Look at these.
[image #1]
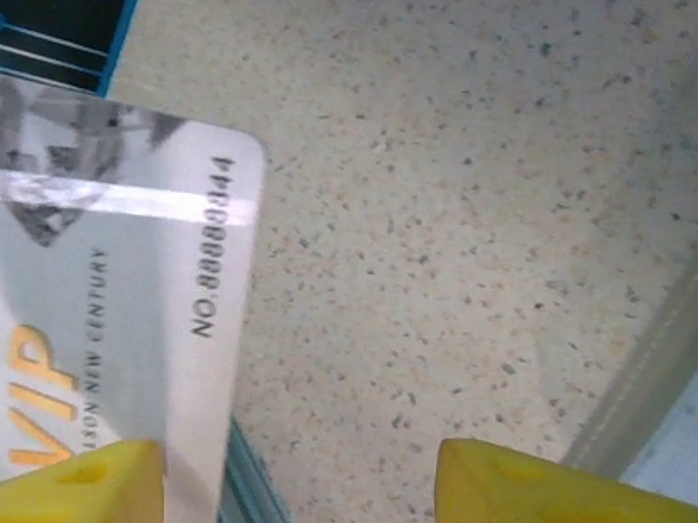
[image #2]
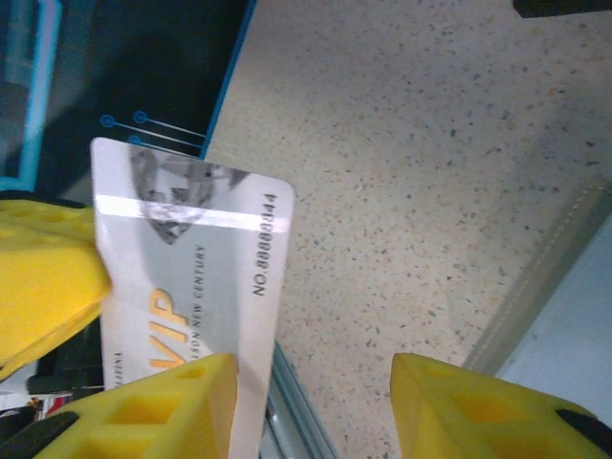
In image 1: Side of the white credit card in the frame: left.
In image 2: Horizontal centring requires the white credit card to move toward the right.
